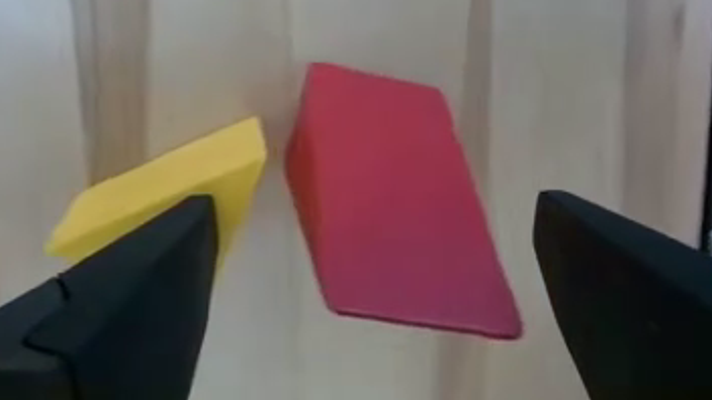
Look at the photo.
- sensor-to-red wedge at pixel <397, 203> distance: 0.11 meters
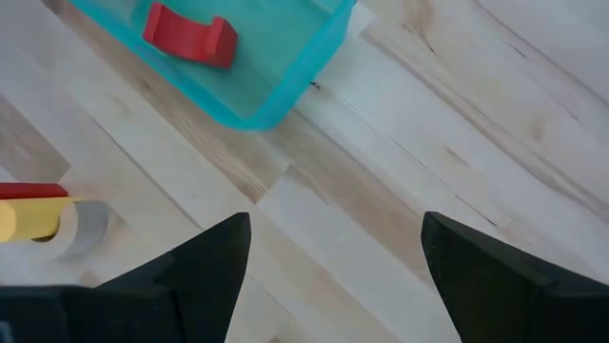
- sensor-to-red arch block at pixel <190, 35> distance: 0.24 meters
